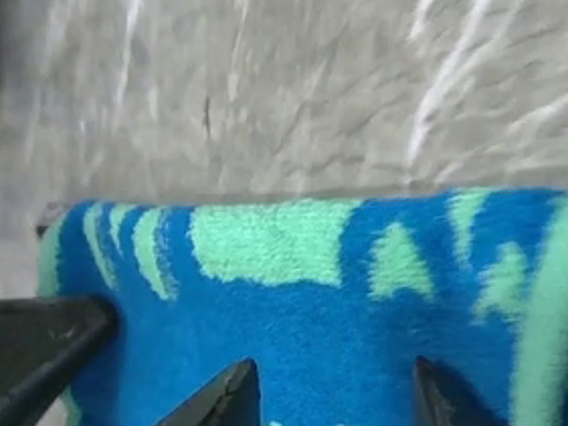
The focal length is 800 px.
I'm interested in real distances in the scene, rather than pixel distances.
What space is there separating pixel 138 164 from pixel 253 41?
0.084 metres

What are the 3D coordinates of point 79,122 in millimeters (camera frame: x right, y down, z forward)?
(-79, -35, 325)

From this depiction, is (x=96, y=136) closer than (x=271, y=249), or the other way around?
(x=271, y=249)

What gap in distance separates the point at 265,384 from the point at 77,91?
17.6cm

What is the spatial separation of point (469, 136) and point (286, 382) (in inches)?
3.07

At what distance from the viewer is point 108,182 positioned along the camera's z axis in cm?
29.9

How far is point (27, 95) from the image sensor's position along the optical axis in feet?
1.281

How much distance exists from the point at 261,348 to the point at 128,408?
0.100 m

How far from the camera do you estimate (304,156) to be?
0.614 ft

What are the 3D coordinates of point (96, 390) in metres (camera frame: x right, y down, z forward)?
(-0.069, 0.066, 0.296)

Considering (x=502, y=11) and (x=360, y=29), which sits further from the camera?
(x=360, y=29)

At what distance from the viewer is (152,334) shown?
0.254m

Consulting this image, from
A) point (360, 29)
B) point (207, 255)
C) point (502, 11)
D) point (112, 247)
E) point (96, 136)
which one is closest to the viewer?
point (502, 11)

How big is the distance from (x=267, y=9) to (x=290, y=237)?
0.060 metres

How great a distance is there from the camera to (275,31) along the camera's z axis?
7.77 inches

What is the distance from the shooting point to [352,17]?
17.1 cm

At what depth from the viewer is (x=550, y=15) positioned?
0.126 meters

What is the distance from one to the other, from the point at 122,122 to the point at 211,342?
10.0 centimetres

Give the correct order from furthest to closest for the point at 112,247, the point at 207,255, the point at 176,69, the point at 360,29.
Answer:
the point at 112,247 → the point at 176,69 → the point at 207,255 → the point at 360,29

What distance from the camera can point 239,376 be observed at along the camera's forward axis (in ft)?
0.445

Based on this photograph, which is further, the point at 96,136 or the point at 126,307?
the point at 96,136

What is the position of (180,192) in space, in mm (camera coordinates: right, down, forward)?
(-31, -6, 247)

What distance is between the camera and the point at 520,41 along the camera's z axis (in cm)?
13.1
